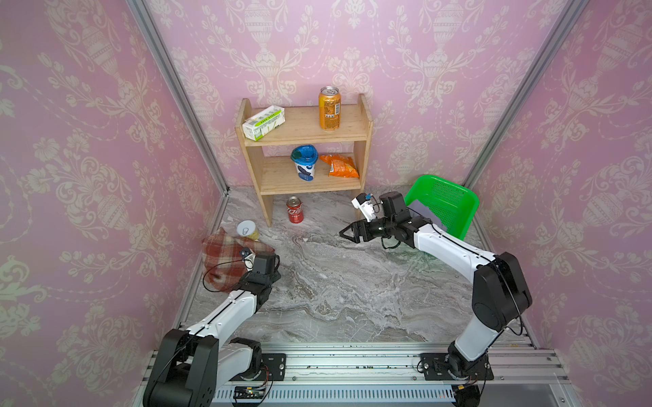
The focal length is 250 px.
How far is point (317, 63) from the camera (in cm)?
82.6
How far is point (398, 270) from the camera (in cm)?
95.8
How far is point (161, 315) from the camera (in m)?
0.824
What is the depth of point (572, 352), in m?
0.721
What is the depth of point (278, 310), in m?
0.866
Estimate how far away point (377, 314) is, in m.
0.854
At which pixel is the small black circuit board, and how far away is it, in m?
(240, 392), 0.743 m
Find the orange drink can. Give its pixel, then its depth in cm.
(330, 102), 70.9 cm
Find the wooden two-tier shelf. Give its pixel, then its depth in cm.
(299, 156), 89.2 cm
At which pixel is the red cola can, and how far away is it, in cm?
(294, 202), 102.5 cm
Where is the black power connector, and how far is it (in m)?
(466, 393), 0.733 m
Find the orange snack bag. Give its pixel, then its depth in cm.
(342, 165), 92.3 cm
